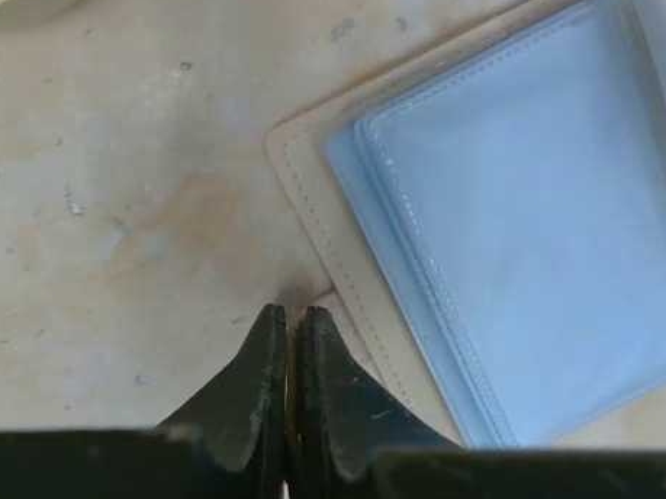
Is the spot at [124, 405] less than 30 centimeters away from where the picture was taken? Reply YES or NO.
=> YES.
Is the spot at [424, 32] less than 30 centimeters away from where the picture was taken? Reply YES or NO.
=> YES.
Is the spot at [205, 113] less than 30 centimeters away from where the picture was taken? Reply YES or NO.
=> YES.
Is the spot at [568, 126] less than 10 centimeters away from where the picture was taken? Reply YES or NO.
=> NO.
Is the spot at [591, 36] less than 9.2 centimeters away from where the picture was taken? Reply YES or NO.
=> NO.
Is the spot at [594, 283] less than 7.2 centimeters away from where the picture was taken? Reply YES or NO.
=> NO.
